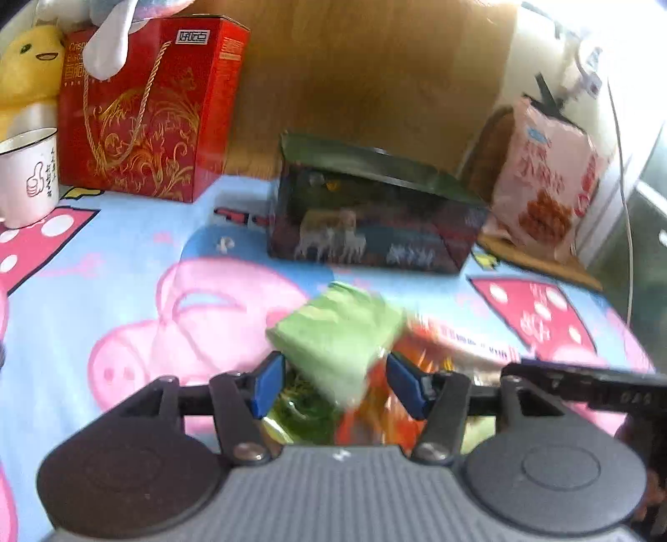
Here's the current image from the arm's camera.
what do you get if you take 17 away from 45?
28
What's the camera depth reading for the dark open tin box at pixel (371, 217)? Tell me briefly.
The dark open tin box at pixel (371, 217) sits about 0.249 meters away.
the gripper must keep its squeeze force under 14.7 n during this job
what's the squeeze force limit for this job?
14.7 n
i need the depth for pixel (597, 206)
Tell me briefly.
That's 0.524 meters.
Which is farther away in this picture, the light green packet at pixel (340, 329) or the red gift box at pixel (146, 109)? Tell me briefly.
The red gift box, I'd say.
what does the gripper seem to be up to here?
it looks like it's picking up wrapped packets from the table.
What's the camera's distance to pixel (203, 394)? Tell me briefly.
Its depth is about 0.087 meters.
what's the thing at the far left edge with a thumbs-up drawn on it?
a white mug with a dark rim
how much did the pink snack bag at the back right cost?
can't tell, the photo doesn't show what was paid for it.
